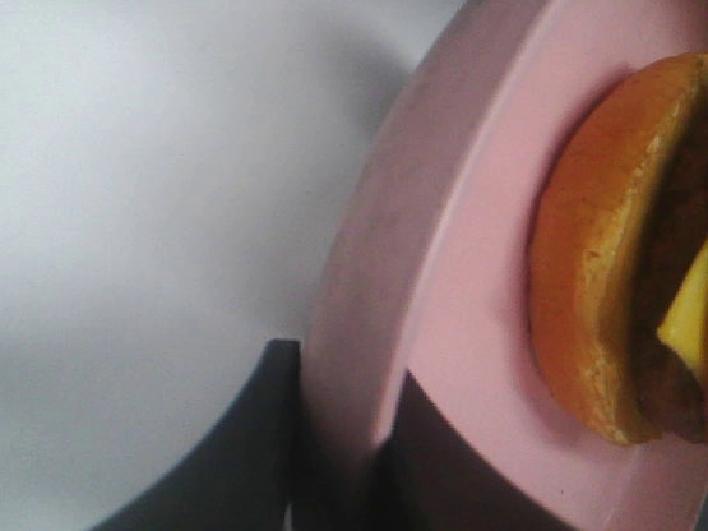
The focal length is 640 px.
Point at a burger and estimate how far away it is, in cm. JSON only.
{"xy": [607, 285], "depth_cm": 14.1}
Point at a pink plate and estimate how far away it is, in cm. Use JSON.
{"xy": [454, 272], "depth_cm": 14.0}
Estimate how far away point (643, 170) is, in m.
0.141
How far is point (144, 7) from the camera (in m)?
0.187
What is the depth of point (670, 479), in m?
0.192
